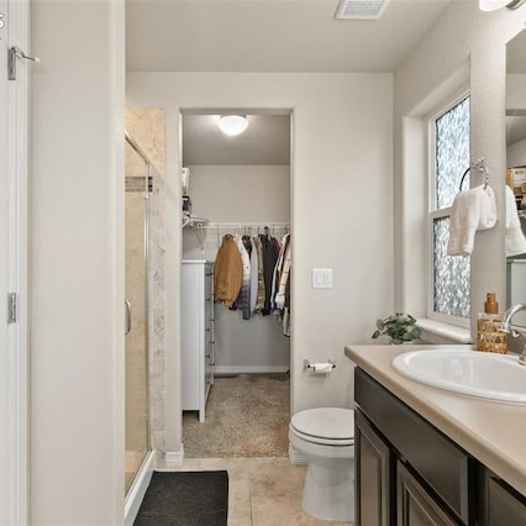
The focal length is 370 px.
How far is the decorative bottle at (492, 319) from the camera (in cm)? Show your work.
Edges: (491, 292), (491, 352)
Real size: about 21.8 cm
Size in the image = 352 - 292 = 60 px
Depth = focal length * real size / size in the image = 370 * 21.8 / 60 = 134.4 cm
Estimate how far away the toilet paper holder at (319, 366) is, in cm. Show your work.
Edges: (303, 366), (335, 367)
Real size: about 19.6 cm
Size in the image = sqrt((335 - 303)^2 + (367 - 366)^2) = 32 px
Depth = focal length * real size / size in the image = 370 * 19.6 / 32 = 226.6 cm
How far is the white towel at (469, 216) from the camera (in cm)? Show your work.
Edges: (475, 187), (469, 255)
Real size: about 27.4 cm
Size in the image = sqrt((475 - 469)^2 + (255 - 187)^2) = 68 px
Depth = focal length * real size / size in the image = 370 * 27.4 / 68 = 149.1 cm
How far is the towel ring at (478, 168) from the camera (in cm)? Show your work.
Edges: (458, 185), (489, 177)
Real size: about 13.2 cm
Size in the image = sqrt((489 - 458)^2 + (185 - 177)^2) = 32 px
Depth = focal length * real size / size in the image = 370 * 13.2 / 32 = 152.6 cm
